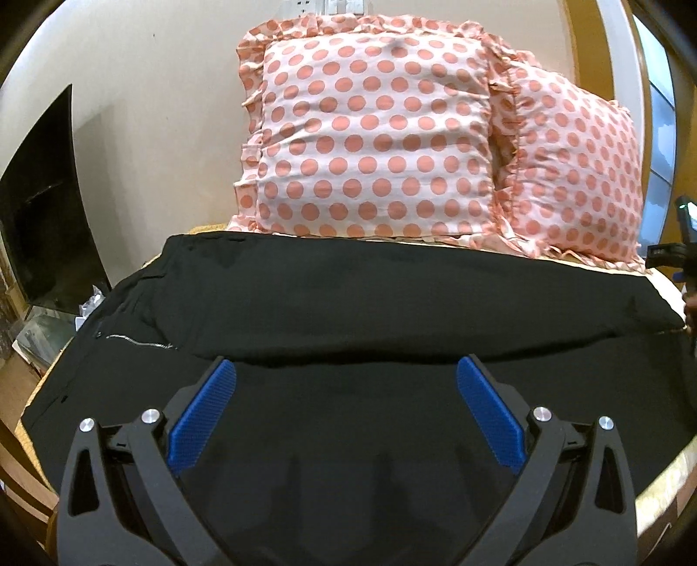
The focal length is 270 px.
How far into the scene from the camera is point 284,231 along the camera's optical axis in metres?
0.449

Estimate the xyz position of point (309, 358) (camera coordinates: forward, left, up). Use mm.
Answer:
(214, 32, -62)

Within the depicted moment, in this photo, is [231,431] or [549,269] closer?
[231,431]

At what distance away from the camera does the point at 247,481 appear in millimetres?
131

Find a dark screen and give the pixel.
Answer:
(44, 209)

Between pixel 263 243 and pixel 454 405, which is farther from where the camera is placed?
pixel 263 243

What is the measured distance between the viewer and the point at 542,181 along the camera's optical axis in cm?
36.8

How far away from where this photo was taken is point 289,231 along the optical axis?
447mm

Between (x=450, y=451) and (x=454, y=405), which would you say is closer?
(x=450, y=451)

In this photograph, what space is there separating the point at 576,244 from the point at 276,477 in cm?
57.9

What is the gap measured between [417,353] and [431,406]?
0.049 meters

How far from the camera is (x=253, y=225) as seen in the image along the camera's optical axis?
1.561 ft

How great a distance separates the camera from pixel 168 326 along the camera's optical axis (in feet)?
0.793

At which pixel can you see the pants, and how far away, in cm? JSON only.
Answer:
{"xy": [370, 305], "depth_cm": 25.4}

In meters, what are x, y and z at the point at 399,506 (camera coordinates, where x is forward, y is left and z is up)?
(0.117, -0.030, -0.132)

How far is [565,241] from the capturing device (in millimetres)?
378

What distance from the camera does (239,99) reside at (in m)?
0.441

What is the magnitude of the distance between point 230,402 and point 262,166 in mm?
381

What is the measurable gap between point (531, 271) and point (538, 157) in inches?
9.47

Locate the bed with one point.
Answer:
(662,483)
